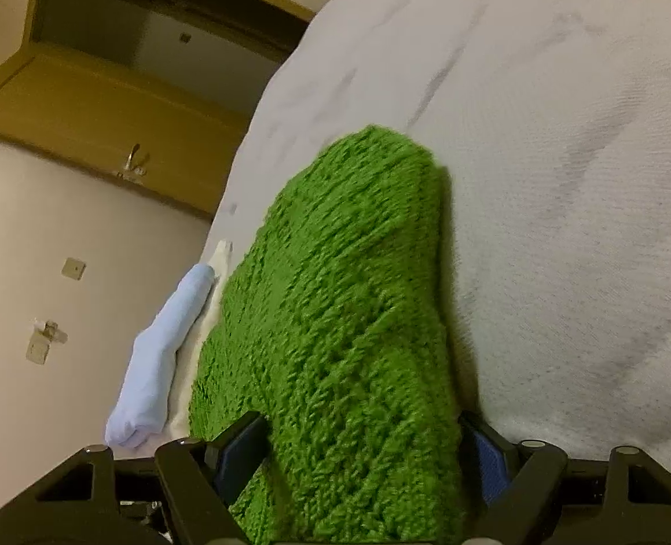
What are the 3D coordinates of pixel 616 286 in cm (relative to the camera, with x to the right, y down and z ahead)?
(8.3, 0.2, 10.9)

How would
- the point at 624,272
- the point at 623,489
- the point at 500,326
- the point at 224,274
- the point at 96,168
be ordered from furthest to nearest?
1. the point at 96,168
2. the point at 224,274
3. the point at 500,326
4. the point at 624,272
5. the point at 623,489

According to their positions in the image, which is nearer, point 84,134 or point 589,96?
point 589,96

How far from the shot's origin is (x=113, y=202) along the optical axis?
1815 millimetres

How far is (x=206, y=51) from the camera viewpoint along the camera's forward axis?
269.3 cm

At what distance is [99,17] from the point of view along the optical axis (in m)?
2.255

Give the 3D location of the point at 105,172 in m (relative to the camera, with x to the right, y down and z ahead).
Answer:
(-1.049, -0.487, 1.750)

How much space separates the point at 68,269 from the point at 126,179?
48.1cm

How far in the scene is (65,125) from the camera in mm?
1659

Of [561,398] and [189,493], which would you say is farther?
[561,398]

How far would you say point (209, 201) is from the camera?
1.931 m

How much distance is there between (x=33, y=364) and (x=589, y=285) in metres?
1.797

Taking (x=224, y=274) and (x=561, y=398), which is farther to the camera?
(x=224, y=274)

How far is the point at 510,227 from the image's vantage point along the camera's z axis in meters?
0.162

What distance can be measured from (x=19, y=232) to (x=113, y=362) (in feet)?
2.407

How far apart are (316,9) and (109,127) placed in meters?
1.106

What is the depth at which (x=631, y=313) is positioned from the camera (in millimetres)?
101

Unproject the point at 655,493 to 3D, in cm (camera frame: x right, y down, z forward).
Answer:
(6.1, 4.0, 5.8)

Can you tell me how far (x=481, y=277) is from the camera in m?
0.165

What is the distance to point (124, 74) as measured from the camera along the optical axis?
1.938 meters

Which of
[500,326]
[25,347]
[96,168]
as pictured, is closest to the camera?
[500,326]

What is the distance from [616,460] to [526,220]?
107 millimetres

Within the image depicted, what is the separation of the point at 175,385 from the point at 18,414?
1.299m
